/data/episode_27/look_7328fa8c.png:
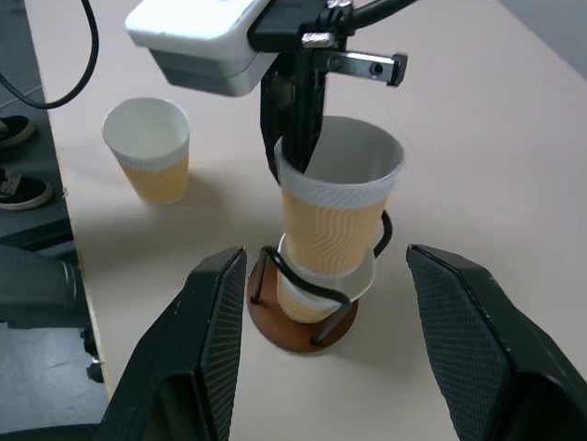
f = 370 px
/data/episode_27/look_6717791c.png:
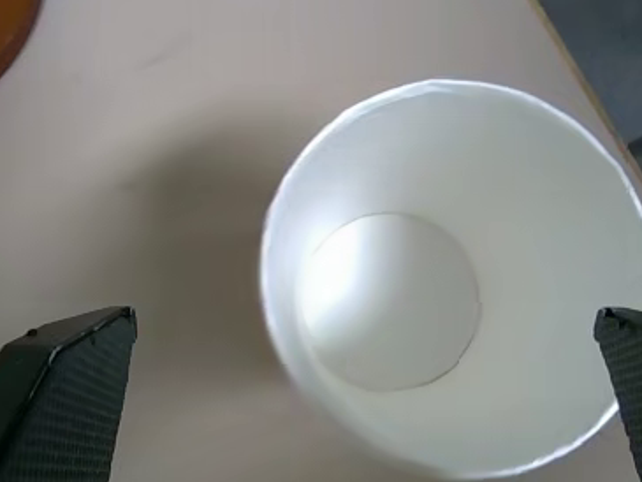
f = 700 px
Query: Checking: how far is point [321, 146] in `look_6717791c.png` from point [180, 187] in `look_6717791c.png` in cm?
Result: 9
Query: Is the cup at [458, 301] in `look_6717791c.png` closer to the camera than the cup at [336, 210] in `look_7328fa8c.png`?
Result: no
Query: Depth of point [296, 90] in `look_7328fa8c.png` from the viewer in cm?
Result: 17
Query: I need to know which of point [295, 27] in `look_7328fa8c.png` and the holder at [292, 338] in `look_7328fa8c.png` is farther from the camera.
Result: holder at [292, 338] in `look_7328fa8c.png`
